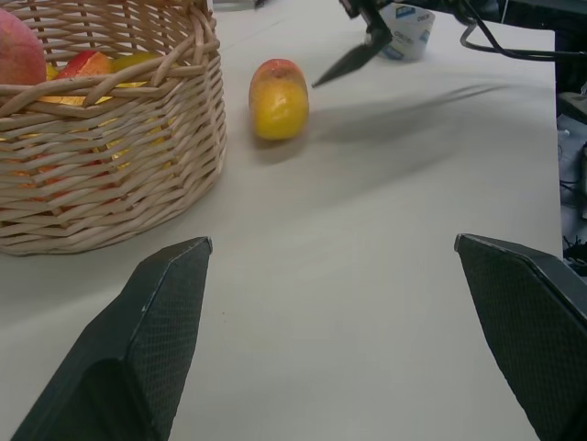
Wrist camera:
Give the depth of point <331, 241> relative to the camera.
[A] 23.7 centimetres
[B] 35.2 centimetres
A
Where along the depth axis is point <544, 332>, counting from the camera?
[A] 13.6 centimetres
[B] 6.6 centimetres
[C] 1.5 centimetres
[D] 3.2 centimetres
B
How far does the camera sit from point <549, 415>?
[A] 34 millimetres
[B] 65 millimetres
B
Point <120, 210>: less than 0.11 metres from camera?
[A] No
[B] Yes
A
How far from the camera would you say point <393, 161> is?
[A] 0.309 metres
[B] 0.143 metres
A
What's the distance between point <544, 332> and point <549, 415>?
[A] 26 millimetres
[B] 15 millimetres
B
